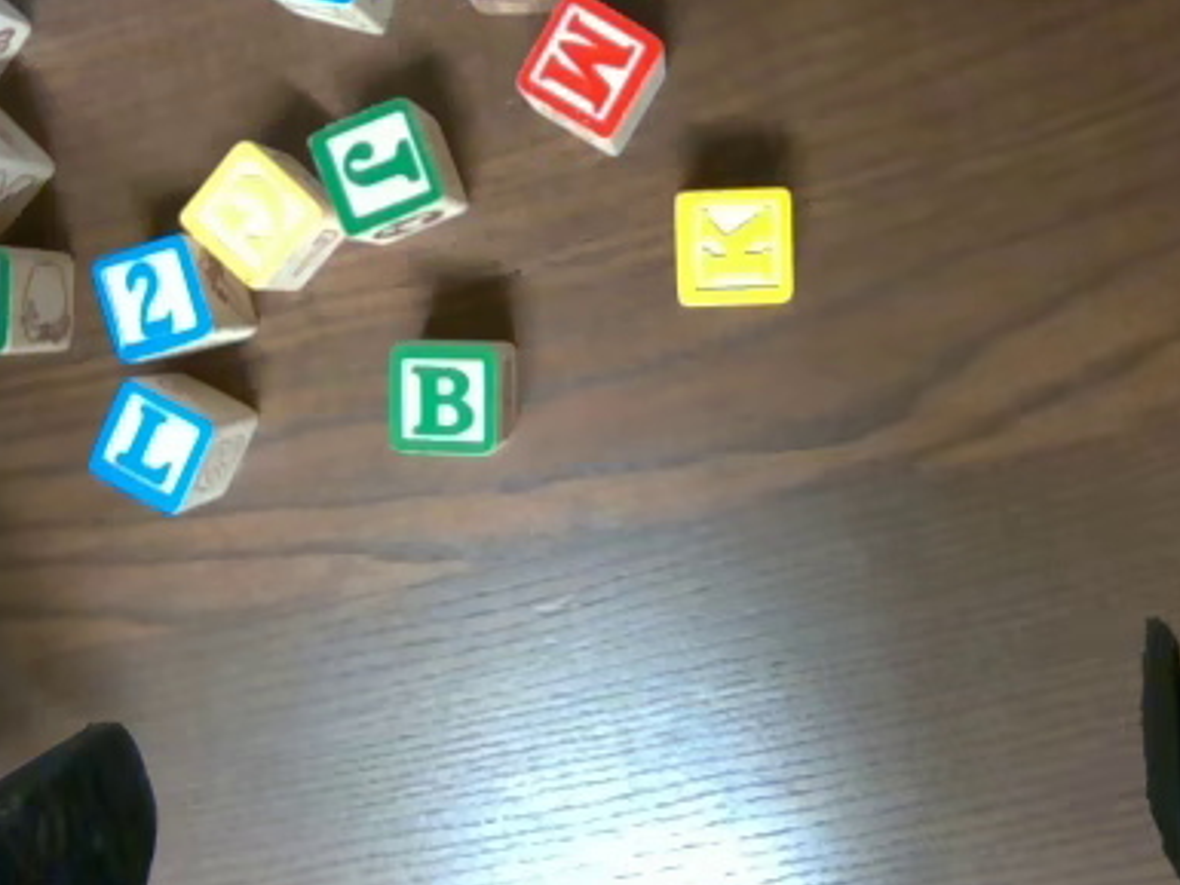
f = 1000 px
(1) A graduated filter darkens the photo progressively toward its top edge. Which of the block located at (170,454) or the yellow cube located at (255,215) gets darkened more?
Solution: the yellow cube
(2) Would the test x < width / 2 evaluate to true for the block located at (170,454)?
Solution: yes
